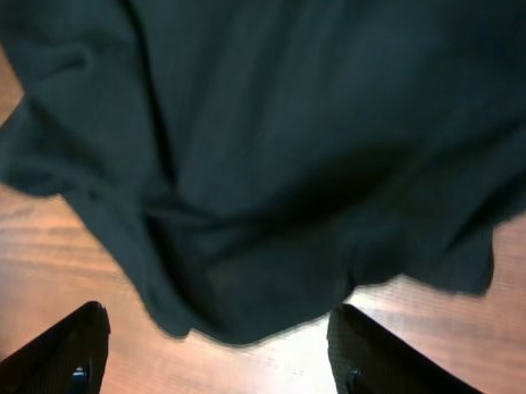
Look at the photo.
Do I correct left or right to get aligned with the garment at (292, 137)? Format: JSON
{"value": "right"}

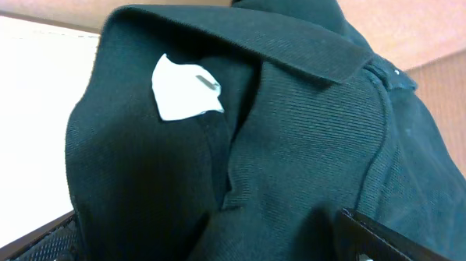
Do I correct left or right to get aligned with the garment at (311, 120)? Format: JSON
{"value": "right"}

